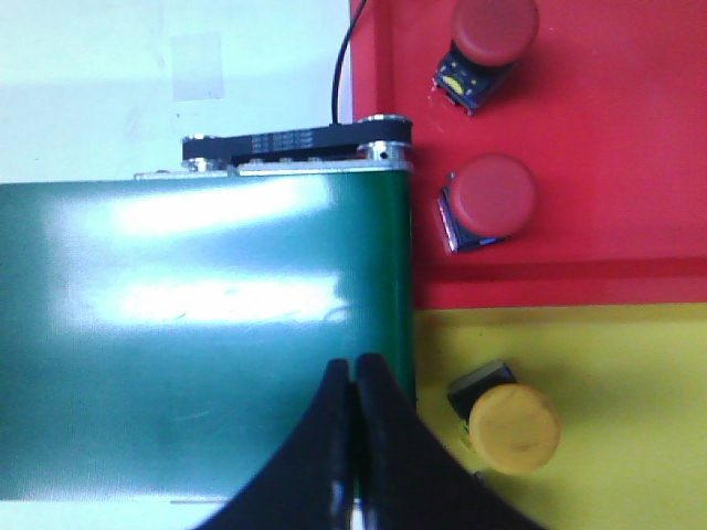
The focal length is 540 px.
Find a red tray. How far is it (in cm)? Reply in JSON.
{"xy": [602, 107], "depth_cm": 31.4}
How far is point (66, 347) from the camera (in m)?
0.252
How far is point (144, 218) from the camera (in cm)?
25.3
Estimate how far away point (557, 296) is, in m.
0.281
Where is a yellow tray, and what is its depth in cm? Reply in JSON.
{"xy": [622, 369], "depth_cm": 30.6}
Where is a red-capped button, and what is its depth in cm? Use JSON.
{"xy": [494, 32], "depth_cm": 24.3}
